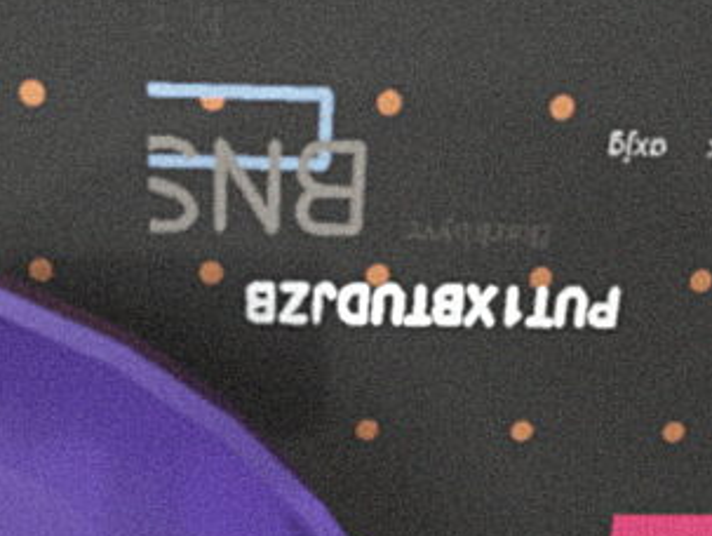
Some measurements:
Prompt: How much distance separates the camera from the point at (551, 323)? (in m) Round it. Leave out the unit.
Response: 0.17

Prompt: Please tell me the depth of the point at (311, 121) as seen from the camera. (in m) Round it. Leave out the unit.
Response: 0.16

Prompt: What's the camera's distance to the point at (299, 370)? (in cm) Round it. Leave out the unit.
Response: 17

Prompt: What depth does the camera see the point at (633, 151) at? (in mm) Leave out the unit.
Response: 168

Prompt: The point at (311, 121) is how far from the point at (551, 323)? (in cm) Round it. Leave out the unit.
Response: 7

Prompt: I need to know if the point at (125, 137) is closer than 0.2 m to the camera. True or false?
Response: true

